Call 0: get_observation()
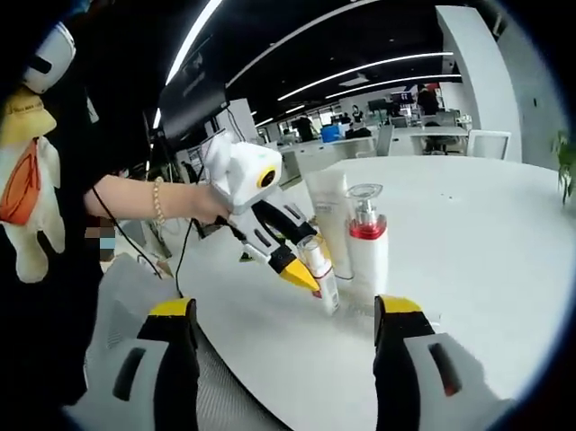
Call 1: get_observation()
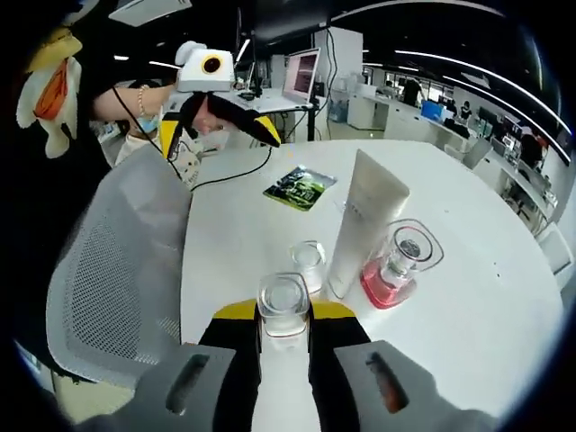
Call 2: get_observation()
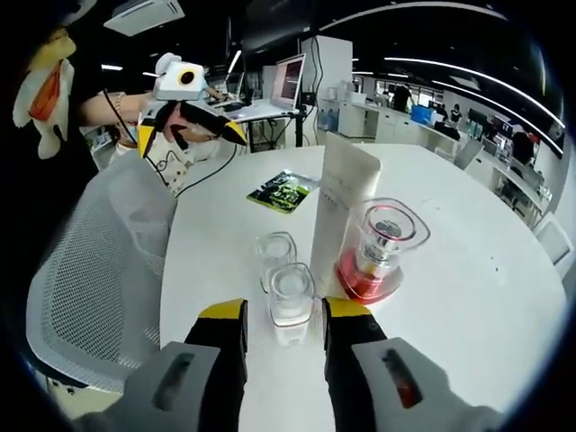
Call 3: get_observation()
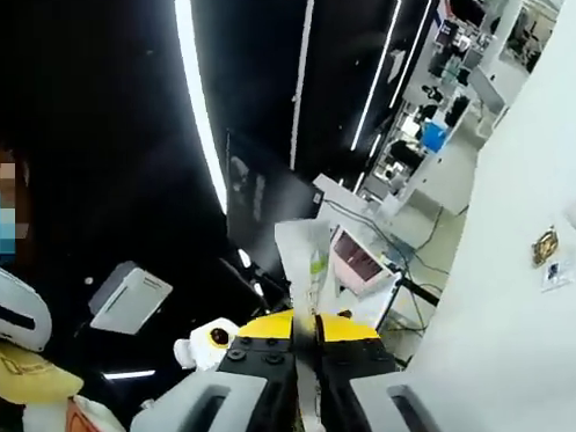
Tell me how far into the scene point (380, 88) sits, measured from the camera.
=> 478.1 cm
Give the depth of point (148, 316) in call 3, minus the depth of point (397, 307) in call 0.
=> 252.1 cm
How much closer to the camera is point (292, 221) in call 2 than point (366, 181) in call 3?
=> 544.9 cm
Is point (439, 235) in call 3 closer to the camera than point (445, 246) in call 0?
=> no
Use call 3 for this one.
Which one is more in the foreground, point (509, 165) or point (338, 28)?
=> point (509, 165)
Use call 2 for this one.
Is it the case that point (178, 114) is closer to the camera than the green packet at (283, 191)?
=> yes
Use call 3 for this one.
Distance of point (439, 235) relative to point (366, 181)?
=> 304.0 cm
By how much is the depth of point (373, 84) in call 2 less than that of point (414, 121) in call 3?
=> 102.4 cm
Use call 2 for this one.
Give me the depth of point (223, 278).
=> 24.7 cm
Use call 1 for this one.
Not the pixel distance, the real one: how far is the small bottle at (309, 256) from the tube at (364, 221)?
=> 5.0 cm
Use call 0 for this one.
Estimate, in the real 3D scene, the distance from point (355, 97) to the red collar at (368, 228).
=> 616.8 cm
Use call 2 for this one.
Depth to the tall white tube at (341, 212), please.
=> 12.6 cm
